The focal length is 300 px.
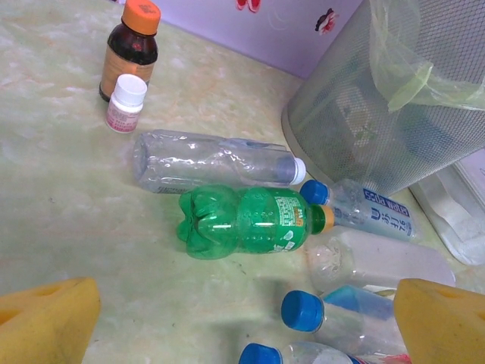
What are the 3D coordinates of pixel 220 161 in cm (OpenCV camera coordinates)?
(-1.9, -1.8, 25.8)

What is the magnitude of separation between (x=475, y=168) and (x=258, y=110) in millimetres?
379

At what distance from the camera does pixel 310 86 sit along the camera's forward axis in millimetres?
405

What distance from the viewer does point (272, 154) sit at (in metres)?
0.300

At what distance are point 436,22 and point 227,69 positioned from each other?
0.909 ft

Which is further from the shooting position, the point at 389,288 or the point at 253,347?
the point at 389,288

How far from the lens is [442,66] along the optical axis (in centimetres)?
25.6

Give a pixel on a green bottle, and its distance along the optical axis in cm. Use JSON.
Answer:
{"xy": [242, 221], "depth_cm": 22.9}

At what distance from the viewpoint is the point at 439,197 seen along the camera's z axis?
0.487 metres

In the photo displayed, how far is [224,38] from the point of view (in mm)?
511

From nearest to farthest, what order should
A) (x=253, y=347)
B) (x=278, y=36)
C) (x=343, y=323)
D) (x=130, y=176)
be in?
(x=253, y=347)
(x=343, y=323)
(x=130, y=176)
(x=278, y=36)

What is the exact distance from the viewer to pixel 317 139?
38.5 centimetres

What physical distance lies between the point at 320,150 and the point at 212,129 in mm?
141

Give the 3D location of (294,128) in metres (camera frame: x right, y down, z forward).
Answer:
(0.072, -0.074, 0.416)

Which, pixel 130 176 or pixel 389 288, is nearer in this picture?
pixel 130 176

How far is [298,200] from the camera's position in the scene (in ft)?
0.880

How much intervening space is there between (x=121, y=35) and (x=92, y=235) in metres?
0.167

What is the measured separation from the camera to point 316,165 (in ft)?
1.302
